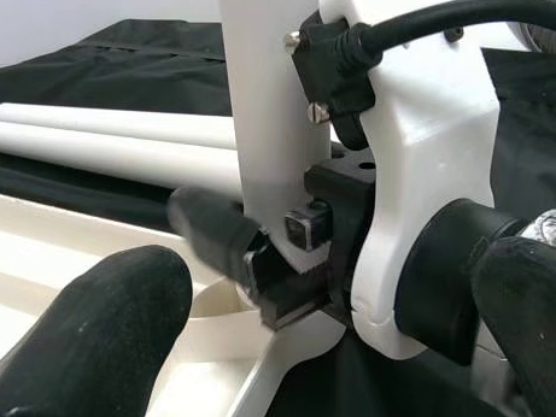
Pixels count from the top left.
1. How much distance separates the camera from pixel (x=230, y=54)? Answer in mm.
163
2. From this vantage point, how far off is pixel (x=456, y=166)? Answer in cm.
13.8
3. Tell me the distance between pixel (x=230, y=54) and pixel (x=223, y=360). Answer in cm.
11.7
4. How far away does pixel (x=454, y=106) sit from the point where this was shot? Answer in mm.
135
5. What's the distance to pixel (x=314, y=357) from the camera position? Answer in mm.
213
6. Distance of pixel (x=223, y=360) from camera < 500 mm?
yes
